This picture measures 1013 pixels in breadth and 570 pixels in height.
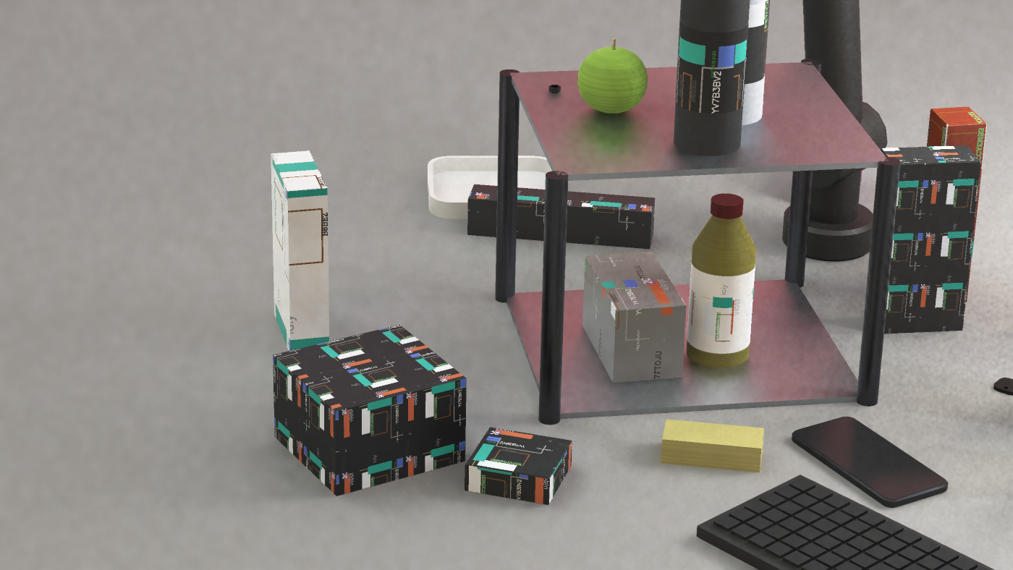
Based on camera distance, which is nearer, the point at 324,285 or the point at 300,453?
the point at 300,453

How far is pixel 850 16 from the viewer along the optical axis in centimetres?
247.6

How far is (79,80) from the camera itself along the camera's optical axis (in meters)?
2.993

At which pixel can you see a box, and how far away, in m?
(634,317), 2.254 m

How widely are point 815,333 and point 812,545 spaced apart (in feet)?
1.377

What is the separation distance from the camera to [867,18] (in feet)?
10.713

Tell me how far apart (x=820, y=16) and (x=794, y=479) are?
575 millimetres

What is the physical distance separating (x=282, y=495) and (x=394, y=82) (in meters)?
1.012

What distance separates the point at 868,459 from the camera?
2.152 m

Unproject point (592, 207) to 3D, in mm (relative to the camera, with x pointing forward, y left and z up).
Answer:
(2561, -90, 81)

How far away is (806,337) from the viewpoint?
237.6 cm

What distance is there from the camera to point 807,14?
2487mm

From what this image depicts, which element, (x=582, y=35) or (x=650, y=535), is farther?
(x=582, y=35)

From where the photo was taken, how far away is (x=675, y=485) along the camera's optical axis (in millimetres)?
2122

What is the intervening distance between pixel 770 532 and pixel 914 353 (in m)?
0.408

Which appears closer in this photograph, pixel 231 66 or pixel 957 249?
pixel 957 249

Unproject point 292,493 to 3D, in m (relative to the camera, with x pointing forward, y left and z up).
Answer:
(2.095, 0.182, -0.178)

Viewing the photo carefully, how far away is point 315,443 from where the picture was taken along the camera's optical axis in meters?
2.108
